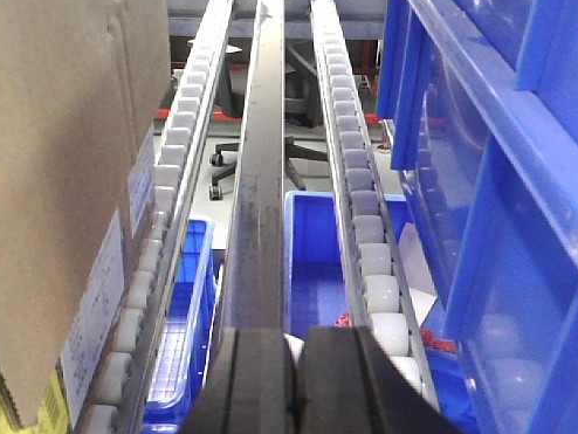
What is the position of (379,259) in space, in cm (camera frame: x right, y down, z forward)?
(6.7, 3.1, 42.6)

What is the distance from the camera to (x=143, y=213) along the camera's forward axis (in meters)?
0.439

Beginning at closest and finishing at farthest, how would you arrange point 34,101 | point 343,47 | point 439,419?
point 439,419 < point 34,101 < point 343,47

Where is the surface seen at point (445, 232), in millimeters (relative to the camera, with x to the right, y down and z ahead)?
(110, 11, 408)

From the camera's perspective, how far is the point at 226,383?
9.3cm

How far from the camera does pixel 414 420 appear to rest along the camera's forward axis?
78 millimetres

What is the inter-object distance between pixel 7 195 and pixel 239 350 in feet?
0.377

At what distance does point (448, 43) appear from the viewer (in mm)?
304

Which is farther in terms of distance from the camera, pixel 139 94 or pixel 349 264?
pixel 349 264

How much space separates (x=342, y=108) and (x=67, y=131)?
0.383 m

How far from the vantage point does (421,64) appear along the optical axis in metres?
0.458

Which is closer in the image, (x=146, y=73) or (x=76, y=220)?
(x=76, y=220)

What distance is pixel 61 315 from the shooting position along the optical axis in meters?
0.229

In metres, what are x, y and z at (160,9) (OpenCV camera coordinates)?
(-0.096, -0.155, 0.433)

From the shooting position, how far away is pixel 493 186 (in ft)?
0.930

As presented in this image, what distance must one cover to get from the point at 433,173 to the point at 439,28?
14.1cm

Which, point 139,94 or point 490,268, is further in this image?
point 139,94

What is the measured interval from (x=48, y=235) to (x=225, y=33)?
680 mm

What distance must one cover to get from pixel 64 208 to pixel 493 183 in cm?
19.6

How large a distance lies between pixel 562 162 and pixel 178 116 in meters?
0.499

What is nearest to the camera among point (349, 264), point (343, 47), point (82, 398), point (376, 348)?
point (376, 348)

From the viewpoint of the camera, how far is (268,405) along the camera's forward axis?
8.7 cm

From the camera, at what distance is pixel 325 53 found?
75.0 cm
